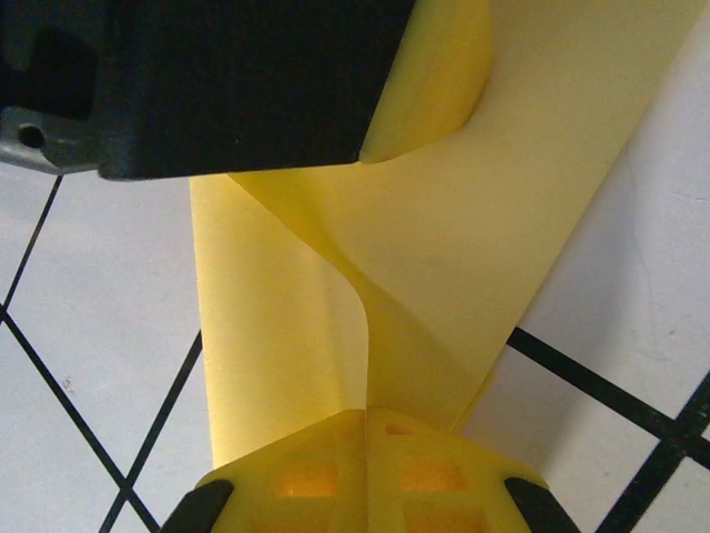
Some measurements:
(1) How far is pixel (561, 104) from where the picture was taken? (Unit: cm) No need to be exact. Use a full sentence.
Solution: The camera sees pixel (561, 104) at a depth of 8 centimetres.
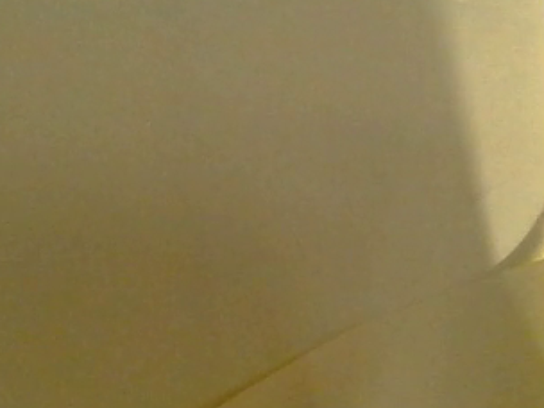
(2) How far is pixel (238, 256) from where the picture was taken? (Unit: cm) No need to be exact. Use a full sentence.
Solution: The camera sees pixel (238, 256) at a depth of 9 centimetres.
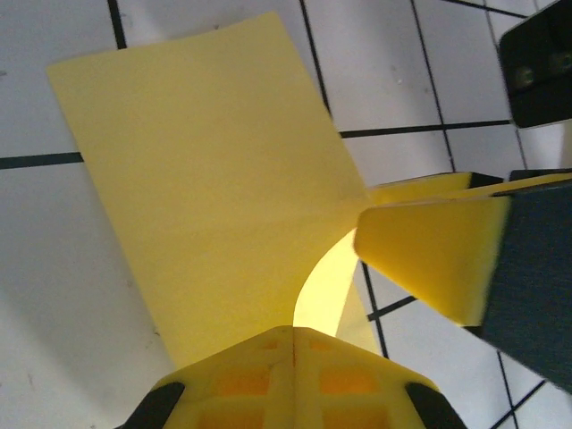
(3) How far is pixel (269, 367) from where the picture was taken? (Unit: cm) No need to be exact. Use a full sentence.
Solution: The camera sees pixel (269, 367) at a depth of 7 centimetres.
